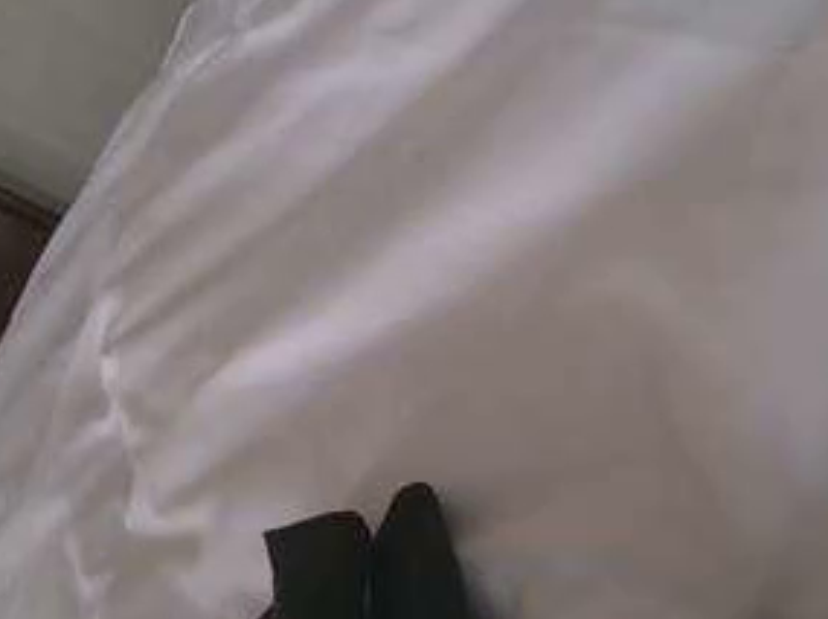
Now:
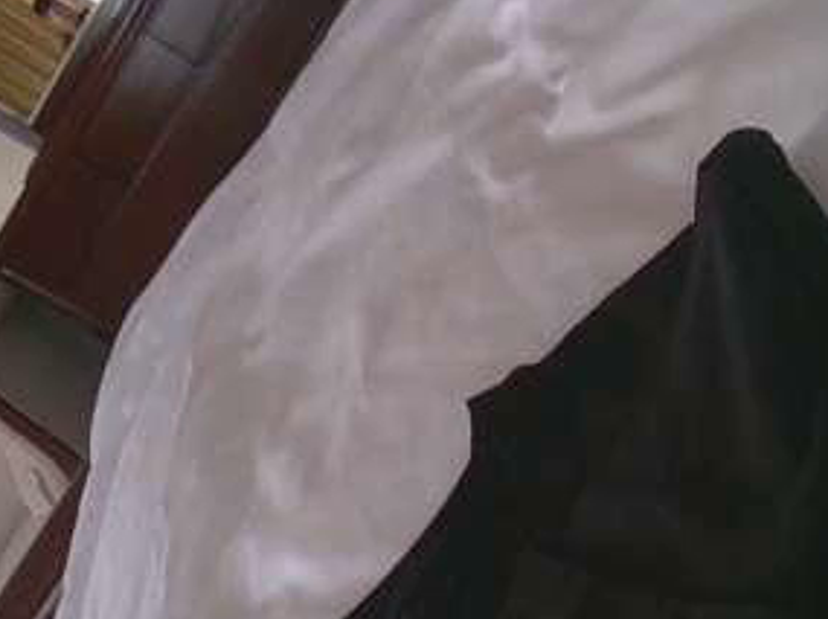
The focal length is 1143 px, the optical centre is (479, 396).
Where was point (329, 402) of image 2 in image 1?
out of view
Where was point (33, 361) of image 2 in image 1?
out of view
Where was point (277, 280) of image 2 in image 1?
out of view
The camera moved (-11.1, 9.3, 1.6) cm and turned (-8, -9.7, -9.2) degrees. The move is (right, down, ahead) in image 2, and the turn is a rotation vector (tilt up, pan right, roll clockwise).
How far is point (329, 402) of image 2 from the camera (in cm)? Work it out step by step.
In image 1: out of view, so can't triangulate
Depth ≈ 62.5 cm
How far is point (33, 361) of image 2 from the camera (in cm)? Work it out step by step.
In image 1: out of view, so can't triangulate
Depth ≈ 297.0 cm
